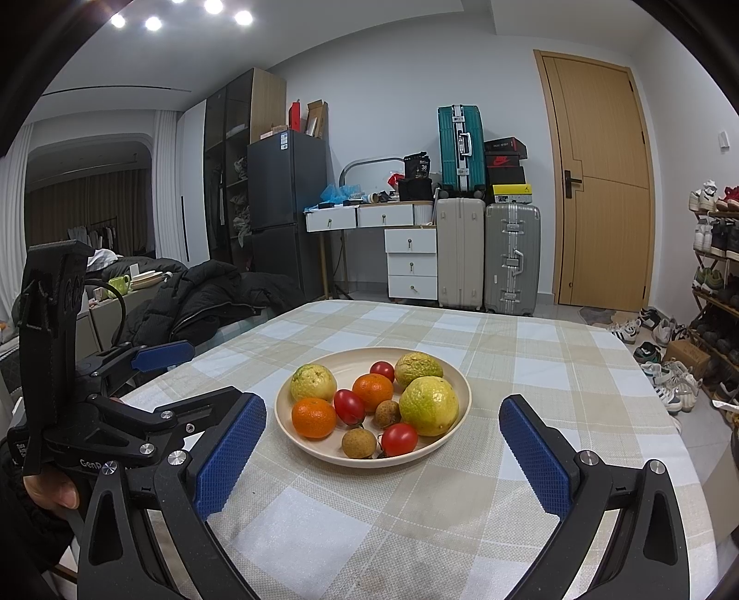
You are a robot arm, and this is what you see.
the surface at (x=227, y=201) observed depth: 2.34 m
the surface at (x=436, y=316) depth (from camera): 0.56 m
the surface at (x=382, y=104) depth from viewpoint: 1.91 m
